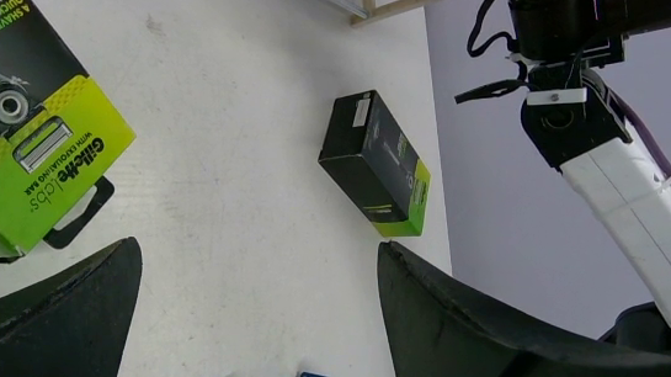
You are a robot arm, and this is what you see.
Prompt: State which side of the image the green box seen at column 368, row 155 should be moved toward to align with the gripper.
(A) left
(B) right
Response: A

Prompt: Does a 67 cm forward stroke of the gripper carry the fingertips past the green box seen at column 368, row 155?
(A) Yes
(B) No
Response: A

